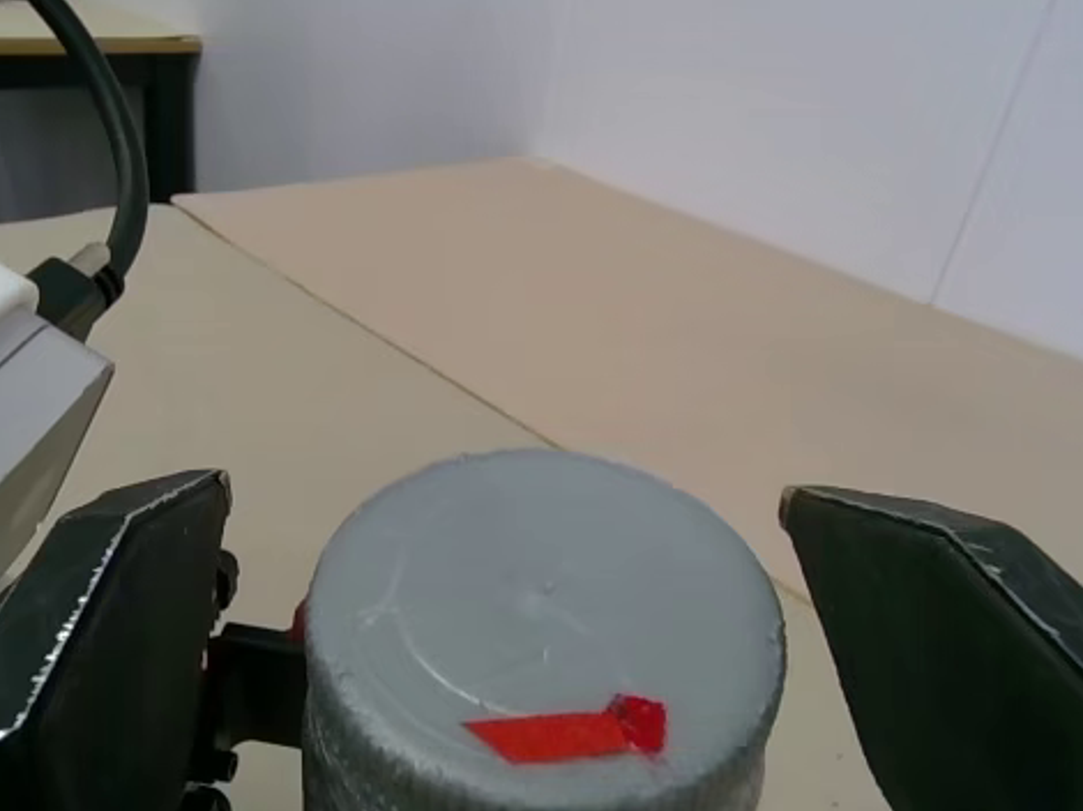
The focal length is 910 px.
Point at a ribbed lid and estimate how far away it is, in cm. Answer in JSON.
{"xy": [544, 657], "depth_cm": 7.7}
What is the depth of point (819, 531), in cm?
9.3
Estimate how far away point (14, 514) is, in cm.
11.2
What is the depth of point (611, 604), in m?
0.082
